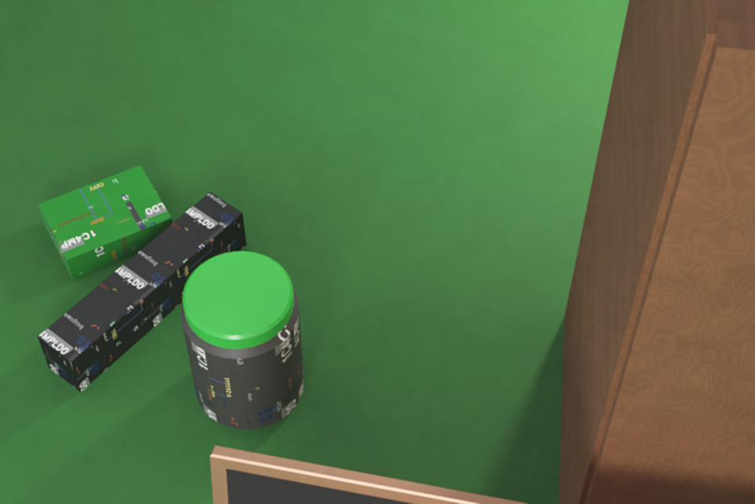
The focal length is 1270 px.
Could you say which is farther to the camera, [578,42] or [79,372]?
[578,42]

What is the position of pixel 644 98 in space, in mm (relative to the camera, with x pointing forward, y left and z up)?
(645, -135, 78)

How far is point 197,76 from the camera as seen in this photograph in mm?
1174

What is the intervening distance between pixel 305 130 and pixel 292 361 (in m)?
0.30

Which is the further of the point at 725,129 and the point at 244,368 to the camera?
the point at 244,368

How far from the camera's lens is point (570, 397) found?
892 mm

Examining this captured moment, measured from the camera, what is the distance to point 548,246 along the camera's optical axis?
1.05 m

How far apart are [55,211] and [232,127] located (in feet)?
0.60

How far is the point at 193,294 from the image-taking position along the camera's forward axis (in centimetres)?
87.0

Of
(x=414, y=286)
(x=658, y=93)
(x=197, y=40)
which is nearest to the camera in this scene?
(x=658, y=93)

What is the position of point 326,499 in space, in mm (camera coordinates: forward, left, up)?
(699, 28, -136)

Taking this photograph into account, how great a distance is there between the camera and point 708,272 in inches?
22.80

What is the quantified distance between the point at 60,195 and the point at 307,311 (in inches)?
9.00

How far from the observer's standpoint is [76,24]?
47.96 inches

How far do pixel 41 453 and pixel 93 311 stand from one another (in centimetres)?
11.0

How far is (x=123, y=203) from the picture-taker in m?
1.04

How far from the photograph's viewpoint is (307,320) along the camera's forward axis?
1.00 m

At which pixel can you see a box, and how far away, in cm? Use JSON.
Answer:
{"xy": [139, 292], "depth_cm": 96.6}
